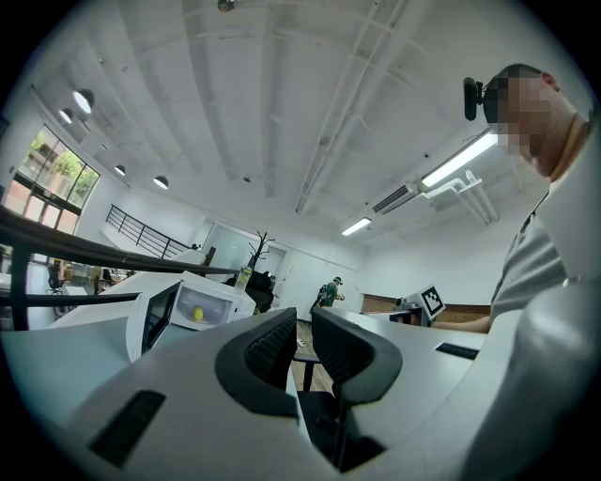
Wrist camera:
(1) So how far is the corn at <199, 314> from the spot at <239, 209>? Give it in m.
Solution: 4.40m
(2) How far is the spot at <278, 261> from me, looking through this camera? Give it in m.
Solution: 4.75m
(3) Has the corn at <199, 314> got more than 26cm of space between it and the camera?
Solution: yep
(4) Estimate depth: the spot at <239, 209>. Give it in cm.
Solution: 450cm
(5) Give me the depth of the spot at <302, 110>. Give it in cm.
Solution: 177cm
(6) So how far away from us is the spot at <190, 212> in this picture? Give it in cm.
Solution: 412cm
